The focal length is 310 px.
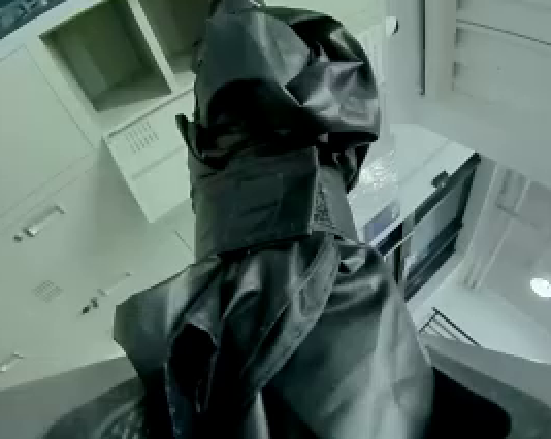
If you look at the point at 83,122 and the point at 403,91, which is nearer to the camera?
the point at 83,122

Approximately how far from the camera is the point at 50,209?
0.624m

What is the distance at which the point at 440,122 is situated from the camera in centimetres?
200.5

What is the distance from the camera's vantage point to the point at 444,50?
5.374 feet

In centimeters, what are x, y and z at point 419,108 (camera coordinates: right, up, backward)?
(106.4, 81.3, -205.9)

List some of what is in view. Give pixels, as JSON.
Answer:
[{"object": "umbrella", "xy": [287, 299]}]

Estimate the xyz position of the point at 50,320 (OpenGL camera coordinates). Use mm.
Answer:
(-628, -292, -766)

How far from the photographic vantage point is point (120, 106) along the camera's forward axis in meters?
0.750

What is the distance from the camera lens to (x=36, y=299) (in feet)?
2.326

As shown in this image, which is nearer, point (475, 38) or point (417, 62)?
point (475, 38)

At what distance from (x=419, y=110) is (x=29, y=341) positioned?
250.3 cm

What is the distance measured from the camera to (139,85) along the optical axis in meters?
0.810

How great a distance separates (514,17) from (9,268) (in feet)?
7.801

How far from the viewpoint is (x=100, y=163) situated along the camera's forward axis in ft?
2.095

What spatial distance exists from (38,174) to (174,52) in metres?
0.588

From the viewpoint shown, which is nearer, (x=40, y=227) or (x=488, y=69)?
(x=40, y=227)

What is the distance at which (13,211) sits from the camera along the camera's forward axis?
22.59 inches

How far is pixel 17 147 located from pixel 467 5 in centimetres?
218.3
